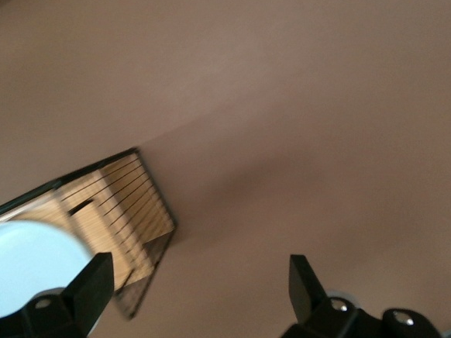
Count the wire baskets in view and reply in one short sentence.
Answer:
There is one wire basket.
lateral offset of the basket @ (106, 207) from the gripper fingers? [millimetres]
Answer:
138 mm to the left
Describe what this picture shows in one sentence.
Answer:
A black wire basket with wooden-looking panels sits on a plain brownish surface, with a light blue round object at the left edge and two black gripper fingers at the bottom.
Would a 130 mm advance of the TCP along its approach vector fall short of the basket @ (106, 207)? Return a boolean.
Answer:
True
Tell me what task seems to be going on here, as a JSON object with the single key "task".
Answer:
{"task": "placing a light blue round object into a wire basket or taking it out"}
